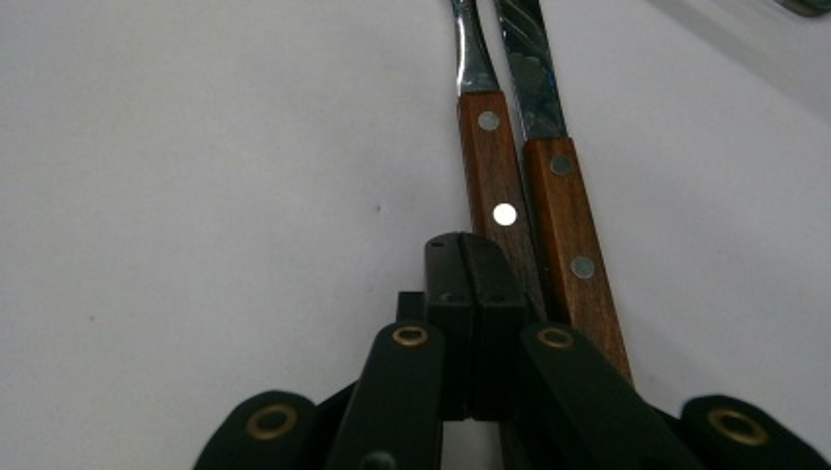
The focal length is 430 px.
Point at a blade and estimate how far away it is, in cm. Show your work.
Pixel: (514, 18)
Endpoints: (512, 72), (550, 64)
Size in pixels = sqrt((550 - 512)^2 + (72 - 64)^2) = 39 px
True size ≈ 1.1 cm
Depth = focal length * true size / size in pixels = 430 * 1.1 / 39 = 12.1 cm
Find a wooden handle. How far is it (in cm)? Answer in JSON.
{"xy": [575, 269], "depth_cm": 9.4}
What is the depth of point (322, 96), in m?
0.12
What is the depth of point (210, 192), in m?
0.12
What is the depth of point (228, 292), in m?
0.11
